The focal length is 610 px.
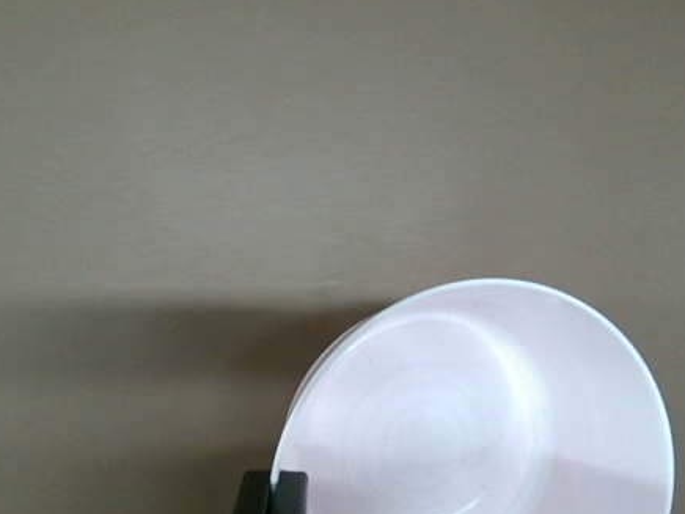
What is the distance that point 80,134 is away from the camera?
0.773ft

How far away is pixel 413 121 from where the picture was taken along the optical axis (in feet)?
0.83

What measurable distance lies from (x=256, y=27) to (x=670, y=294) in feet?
0.68

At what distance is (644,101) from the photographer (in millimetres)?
265

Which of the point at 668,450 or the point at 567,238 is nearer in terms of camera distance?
the point at 668,450

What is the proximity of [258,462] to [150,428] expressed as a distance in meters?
0.05

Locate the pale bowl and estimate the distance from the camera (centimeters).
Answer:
[495, 461], 21.0 centimeters

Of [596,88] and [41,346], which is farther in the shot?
[596,88]

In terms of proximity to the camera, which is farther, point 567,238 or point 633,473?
point 567,238

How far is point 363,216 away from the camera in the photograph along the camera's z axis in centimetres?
25.2

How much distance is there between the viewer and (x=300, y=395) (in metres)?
0.16

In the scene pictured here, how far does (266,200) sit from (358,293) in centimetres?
5.4

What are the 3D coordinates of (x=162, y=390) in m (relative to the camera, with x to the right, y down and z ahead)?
(-0.073, 0.054, 0.241)

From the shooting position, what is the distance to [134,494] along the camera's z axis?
0.24 meters

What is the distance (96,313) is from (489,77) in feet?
0.61

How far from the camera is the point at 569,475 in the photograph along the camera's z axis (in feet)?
0.64

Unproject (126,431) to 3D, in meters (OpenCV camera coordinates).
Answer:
(-0.087, 0.070, 0.239)

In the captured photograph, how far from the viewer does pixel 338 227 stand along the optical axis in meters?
0.25
